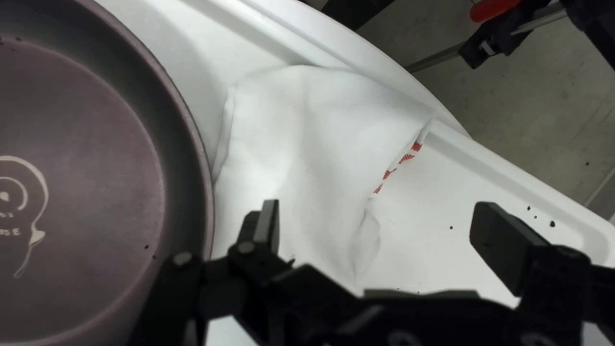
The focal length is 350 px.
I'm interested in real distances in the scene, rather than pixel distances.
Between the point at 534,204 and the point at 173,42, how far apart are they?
35.8cm

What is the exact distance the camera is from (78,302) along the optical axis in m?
0.28

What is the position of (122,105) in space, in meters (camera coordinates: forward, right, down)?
(0.268, -0.141, -0.052)

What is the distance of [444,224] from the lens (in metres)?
0.33

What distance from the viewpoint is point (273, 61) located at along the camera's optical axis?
29.9 cm

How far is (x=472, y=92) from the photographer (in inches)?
50.42

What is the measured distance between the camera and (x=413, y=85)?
31.3 centimetres

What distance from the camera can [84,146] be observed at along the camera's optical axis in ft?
0.88

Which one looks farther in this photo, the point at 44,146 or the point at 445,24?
the point at 445,24

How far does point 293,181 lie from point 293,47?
110 millimetres

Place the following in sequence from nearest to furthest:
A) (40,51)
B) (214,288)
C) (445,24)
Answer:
(214,288) → (40,51) → (445,24)

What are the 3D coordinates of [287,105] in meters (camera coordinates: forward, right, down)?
(0.289, -0.017, -0.056)

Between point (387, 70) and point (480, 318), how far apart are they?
0.25 m

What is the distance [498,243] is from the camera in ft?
0.45

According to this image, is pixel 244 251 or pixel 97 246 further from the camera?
pixel 97 246

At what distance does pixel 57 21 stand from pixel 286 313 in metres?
0.27

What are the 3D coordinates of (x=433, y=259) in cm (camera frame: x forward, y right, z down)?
(33.0, 11.8, 8.0)

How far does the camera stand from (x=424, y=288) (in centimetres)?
33.3

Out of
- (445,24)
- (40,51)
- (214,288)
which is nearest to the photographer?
(214,288)

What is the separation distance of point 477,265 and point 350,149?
0.18m

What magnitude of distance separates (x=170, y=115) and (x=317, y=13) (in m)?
0.15

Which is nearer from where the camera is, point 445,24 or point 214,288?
point 214,288

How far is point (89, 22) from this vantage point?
0.24m
